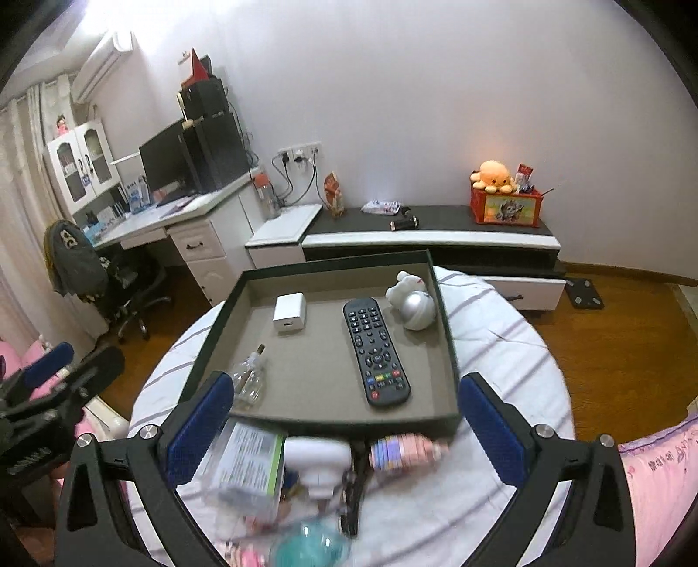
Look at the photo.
1. the white adapter at (289,312), width
1.8 inches
2. Measure the orange plush at (493,178) to the remote at (384,378), straight line.
42.1 inches
3. What distance separates the remote at (384,378) from the camera?
10.5 inches
4. camera to the white adapter at (289,312) distance pls
13.9 inches
